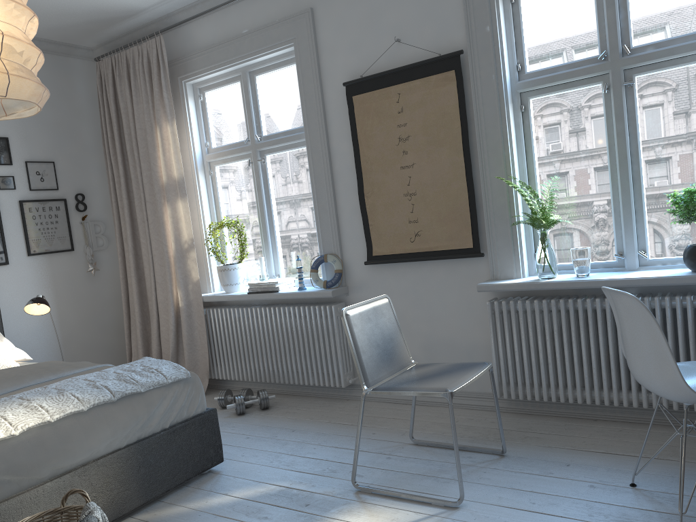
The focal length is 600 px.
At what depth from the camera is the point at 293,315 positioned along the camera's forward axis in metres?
4.06

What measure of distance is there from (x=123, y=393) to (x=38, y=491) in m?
0.50

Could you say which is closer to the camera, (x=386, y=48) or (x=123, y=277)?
(x=386, y=48)

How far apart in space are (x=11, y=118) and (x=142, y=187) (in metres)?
2.85

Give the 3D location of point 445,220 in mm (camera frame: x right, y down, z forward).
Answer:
(561, -297, 3469)

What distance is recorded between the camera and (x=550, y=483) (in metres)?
2.49

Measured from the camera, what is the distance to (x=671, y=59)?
2.86 meters

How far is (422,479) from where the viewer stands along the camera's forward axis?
267cm

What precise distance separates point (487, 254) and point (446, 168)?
0.54m

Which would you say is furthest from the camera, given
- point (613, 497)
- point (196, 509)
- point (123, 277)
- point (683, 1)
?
point (123, 277)

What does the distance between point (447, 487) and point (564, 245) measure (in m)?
1.48

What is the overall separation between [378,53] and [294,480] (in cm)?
245

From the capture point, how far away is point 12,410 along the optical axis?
235 centimetres

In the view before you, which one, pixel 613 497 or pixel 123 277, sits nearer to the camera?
pixel 613 497

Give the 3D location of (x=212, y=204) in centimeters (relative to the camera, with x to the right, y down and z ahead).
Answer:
(-105, -52, 464)

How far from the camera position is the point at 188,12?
14.1 ft

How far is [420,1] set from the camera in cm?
341

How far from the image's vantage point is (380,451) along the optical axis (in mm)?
3047

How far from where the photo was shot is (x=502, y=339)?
3297 millimetres

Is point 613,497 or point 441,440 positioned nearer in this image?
point 613,497

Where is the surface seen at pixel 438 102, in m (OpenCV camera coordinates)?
(0.51, -0.95, 3.39)

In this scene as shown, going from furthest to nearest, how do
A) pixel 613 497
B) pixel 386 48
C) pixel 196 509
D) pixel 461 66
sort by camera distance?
pixel 386 48 > pixel 461 66 > pixel 196 509 > pixel 613 497

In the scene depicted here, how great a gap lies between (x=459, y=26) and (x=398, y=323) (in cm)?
168
